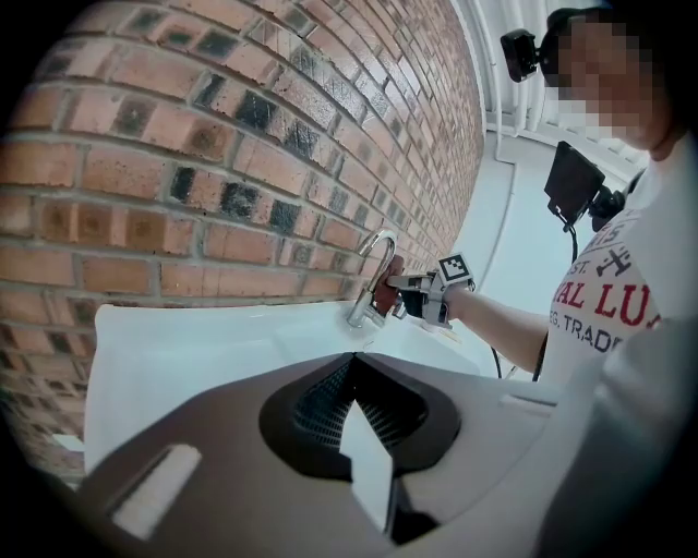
Prompt: Which of pixel column 399, row 183 or pixel column 298, row 186 is the shorter distance from the camera? Tell me briefly.
Response: Pixel column 298, row 186 is closest.

Prompt: What's the distance to pixel column 308, row 215 from the camera position? Tell me briefly.
Response: Close to 27.5 cm.

Prompt: Give me the range from the camera to pixel column 373, row 299. Tell me briefly.
Response: Around 41.1 cm.

Prompt: Which lies at a shorter distance from the camera: pixel column 405, row 192 or pixel column 225, row 178? Tell me briefly.
Response: Pixel column 225, row 178 is closer to the camera.

Prompt: Q: distance between pixel column 405, row 192 and pixel column 225, row 178? Tell me briefly.
Response: Close to 46.4 cm.

Prompt: Pixel column 414, row 262 — depth? Tell me briefly.
Response: It's about 77.6 cm away.

